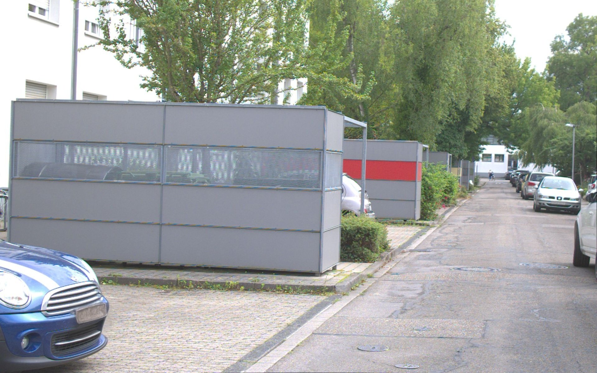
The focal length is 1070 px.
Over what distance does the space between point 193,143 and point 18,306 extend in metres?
7.66

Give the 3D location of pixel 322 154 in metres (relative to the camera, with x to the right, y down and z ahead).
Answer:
(0.35, -0.38, 14.27)

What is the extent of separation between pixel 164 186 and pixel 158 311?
3.60m

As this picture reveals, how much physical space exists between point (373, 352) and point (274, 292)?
4210 mm

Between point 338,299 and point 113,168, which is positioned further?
point 113,168

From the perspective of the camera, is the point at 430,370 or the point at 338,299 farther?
the point at 338,299

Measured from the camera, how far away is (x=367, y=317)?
11214 millimetres

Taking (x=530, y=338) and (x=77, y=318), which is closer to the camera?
(x=77, y=318)

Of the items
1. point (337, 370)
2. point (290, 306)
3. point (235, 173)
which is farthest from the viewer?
point (235, 173)

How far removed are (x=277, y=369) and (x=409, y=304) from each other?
4.42 meters

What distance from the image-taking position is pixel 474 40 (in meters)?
44.5

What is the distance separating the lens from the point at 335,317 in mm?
11006

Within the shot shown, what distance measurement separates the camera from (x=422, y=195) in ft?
98.4

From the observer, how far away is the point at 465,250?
2071 centimetres

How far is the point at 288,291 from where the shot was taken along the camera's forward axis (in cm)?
1320

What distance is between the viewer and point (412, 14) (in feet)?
142

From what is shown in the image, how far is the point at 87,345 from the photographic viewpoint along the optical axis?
7.65 m

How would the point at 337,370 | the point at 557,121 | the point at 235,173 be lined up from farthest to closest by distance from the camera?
the point at 557,121
the point at 235,173
the point at 337,370

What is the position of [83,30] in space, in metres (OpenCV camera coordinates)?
(-5.34, -3.79, 26.75)

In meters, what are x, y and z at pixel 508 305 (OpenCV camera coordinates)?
(2.41, 1.39, 12.11)

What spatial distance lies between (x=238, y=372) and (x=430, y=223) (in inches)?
863

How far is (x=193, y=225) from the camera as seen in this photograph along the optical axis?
14.6 m

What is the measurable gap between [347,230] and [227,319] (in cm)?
680
